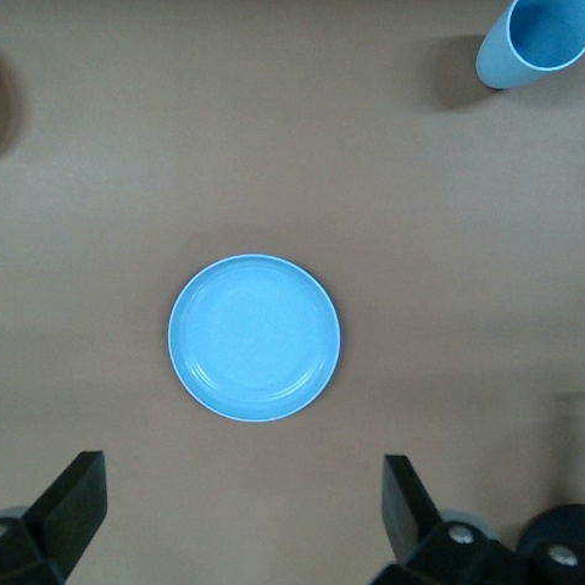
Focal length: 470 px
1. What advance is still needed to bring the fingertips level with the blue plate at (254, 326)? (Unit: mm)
Something like 401 mm.
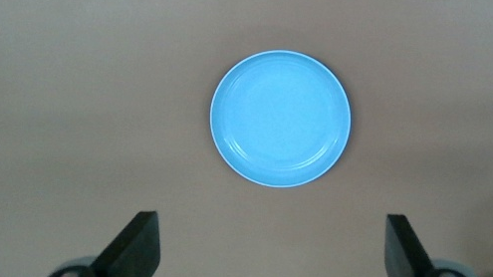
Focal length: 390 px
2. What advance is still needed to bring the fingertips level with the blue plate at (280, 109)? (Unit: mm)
Something like 401 mm.
